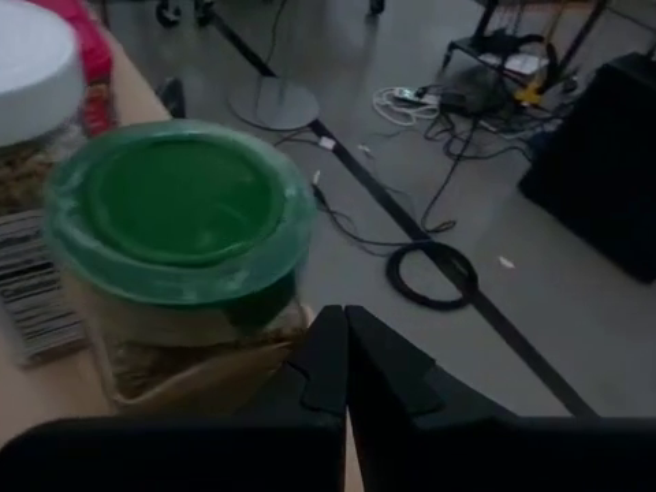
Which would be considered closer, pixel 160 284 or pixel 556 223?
pixel 160 284

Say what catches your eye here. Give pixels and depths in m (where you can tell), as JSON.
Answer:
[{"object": "green jar", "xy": [269, 335]}, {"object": "green-lidded jar", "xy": [178, 217], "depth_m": 0.081}]

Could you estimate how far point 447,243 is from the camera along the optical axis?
1.607 m

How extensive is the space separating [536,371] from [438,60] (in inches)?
74.69

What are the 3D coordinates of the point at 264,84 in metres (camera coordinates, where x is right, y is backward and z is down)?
(-0.296, -2.052, -0.749)

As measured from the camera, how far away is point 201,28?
228.3 cm

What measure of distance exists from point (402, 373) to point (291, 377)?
1.7 centimetres

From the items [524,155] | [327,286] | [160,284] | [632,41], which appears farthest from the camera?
[632,41]

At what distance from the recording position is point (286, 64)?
221.3 centimetres

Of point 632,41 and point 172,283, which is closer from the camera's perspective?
point 172,283

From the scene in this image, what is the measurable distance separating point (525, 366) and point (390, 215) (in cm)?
66.1

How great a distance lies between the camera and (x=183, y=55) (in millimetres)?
2069

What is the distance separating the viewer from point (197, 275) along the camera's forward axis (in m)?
0.076

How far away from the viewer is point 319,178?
1.693 meters

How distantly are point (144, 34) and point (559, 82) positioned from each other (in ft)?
6.811

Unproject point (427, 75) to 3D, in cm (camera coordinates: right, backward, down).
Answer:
(53.0, -243.2, -91.5)

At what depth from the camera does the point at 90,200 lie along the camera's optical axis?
79mm

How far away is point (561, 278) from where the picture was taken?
161.8 cm
